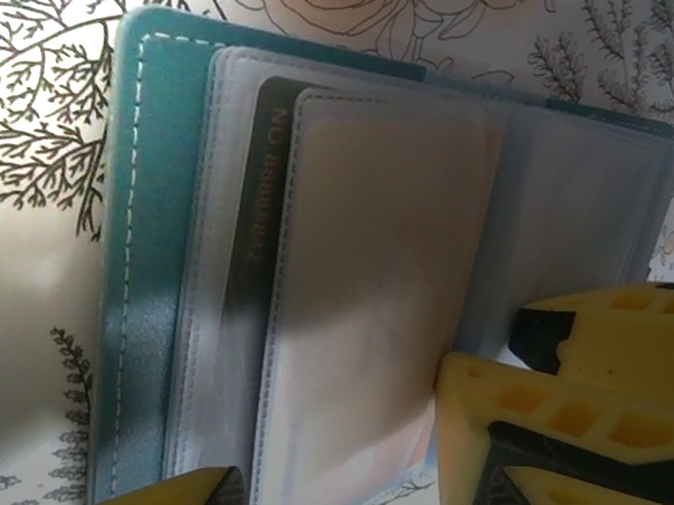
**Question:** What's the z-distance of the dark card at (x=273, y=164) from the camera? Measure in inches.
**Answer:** 3.8

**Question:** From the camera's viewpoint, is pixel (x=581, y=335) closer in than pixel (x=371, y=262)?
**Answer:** no

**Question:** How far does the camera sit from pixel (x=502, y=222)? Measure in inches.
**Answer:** 5.4

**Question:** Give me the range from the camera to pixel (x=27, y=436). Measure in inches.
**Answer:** 3.9

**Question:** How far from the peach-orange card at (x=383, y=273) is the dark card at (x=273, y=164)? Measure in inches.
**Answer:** 1.3

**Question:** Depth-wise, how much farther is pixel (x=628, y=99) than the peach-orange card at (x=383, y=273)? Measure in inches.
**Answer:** 2.1

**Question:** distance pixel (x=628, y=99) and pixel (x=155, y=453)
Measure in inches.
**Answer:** 6.0

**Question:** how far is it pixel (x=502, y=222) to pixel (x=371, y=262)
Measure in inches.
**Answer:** 1.6

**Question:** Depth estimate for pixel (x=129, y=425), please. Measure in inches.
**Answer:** 4.0

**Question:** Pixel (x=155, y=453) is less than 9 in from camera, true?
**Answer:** yes

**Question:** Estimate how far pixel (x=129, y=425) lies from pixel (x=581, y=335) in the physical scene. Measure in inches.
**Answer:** 4.2

